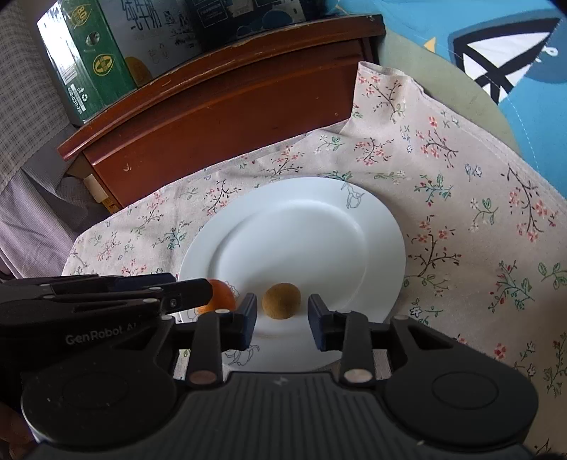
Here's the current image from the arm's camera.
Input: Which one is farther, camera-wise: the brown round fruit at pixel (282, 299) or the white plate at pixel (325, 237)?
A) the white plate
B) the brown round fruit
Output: A
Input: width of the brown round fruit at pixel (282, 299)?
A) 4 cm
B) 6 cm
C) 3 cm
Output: C
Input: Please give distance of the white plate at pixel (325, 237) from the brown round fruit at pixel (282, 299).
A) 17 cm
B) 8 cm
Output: B
